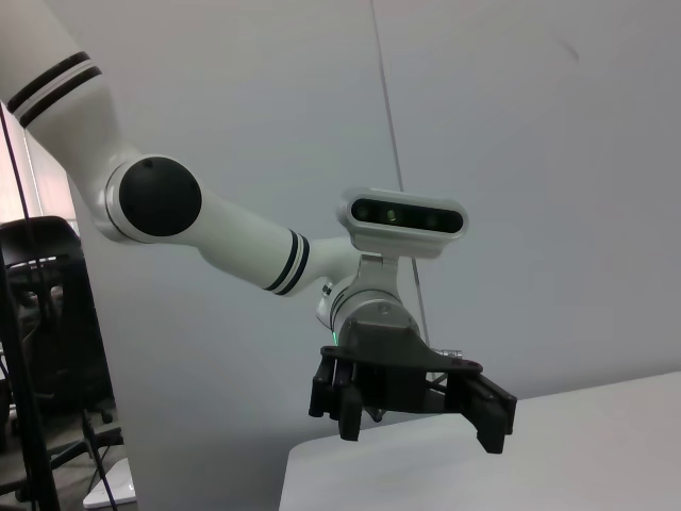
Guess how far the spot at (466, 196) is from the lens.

Maybe 33 inches.

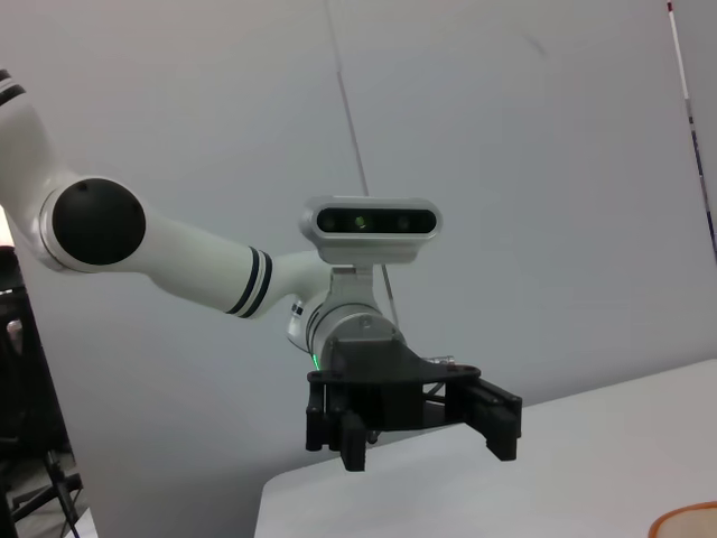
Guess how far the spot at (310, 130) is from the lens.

Maybe 32 inches.

